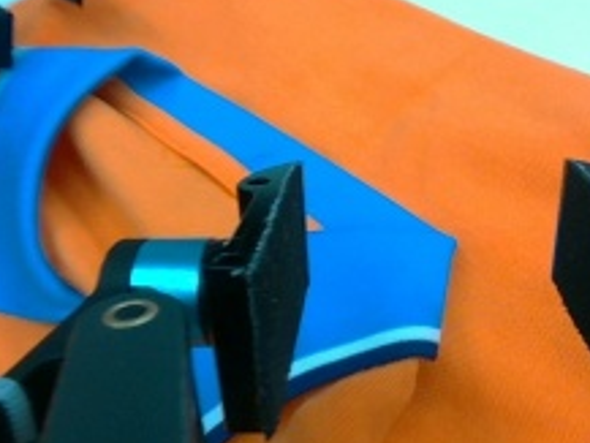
What is the true 3D distance from the spot at (x=333, y=14) to the spot at (x=498, y=343)?
about 17.5 centimeters

Quick one: the spot at (x=25, y=194) or the spot at (x=333, y=14), which is farther out from the camera?
the spot at (x=333, y=14)

Check the photo: how much farther is the spot at (x=411, y=63) than the spot at (x=577, y=319)?
about 14.4 centimeters

